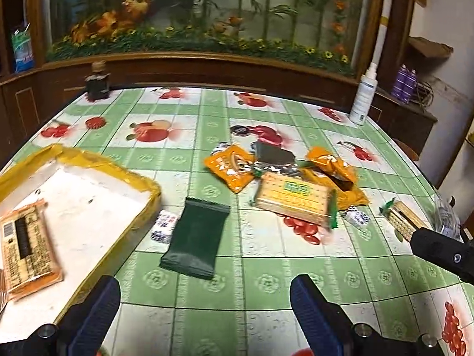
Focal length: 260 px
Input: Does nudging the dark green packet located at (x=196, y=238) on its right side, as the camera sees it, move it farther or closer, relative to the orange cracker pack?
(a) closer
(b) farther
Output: (a) closer
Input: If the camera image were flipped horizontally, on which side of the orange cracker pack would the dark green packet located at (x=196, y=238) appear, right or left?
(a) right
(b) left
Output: (b) left
